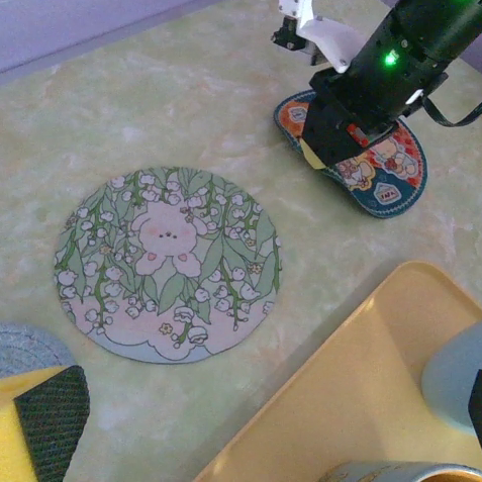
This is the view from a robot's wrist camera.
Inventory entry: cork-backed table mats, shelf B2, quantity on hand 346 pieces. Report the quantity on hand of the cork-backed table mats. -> There are 346 pieces on hand.
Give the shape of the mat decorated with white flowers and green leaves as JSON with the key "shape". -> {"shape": "round"}
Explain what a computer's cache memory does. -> Cache memory keeps frequently used data close to the processor so it can be accessed faster.
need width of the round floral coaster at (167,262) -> ~17.8 cm
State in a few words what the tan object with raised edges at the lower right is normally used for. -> Holding or carrying items
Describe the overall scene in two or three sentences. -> A robot arm with a dark gripper and a glowing green light reaches over a mat on a pale green, marbled tabletop. A round mat with a cartoon animal among white flowers and green leaves lies nearby, and part of a tan tray holding other items is at the lower right. Gripper fingers show at the edges of the view, and a yellow object is at the lower left.
